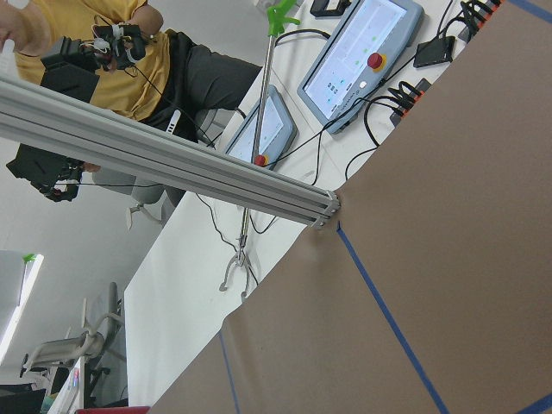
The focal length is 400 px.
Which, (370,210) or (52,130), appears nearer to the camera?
(52,130)

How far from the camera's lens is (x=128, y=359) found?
153.1 cm

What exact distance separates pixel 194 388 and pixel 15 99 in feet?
2.436

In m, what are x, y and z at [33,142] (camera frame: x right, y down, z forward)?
(-0.270, -0.070, 0.441)

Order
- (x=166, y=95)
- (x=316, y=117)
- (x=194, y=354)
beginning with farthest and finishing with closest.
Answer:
(x=166, y=95), (x=194, y=354), (x=316, y=117)

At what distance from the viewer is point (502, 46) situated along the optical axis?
1.696 feet

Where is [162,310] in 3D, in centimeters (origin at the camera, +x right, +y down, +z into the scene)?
(-40.3, 36.8, 140.4)

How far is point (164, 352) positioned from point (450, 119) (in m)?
1.148

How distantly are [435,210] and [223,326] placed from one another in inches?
21.12

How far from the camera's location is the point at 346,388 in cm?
58.7

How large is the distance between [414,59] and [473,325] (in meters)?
0.512

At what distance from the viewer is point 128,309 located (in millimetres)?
1678

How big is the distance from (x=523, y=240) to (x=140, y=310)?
1.438 metres

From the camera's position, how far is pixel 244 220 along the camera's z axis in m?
1.049

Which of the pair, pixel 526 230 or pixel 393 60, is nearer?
pixel 526 230

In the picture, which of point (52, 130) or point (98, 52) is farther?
point (98, 52)

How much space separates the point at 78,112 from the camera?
1.431 feet

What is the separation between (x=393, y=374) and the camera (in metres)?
0.531

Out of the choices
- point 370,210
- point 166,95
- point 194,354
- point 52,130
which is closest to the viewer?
point 52,130

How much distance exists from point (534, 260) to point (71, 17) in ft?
4.997

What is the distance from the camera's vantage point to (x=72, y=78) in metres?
1.015

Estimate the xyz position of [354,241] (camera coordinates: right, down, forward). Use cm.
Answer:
(12.5, 5.7, 63.9)

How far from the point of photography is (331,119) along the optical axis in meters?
0.876
